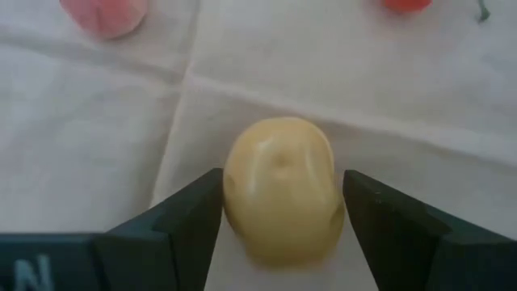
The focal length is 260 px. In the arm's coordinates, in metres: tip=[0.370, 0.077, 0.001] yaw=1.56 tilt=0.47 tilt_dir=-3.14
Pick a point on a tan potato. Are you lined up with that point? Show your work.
Tan potato: at (281, 187)
Where the gripper would land: (283, 188)
Error right in the image ~ -0.003 m
Error up in the image ~ 0.002 m
Image right, in the arm's axes = (cos(yaw), sin(yaw)) = (cos(1.56), sin(1.56)) = (0.011, 1.000)
Image up, in the arm's axes = (-sin(yaw), cos(yaw)) = (-1.000, 0.011)
Move = error right * image right + error up * image up = -0.003 * (0.011, 1.000) + 0.002 * (-1.000, 0.011) = (-0.002, -0.003) m
Goal = tip + move = (0.370, 0.077) + (-0.002, -0.003) = (0.368, 0.074) m
Length of the move = sqrt((-0.002)**2 + (-0.003)**2) = 0.004 m
Lined up (within 0.02 m)? 0.004 < 0.02, so yes
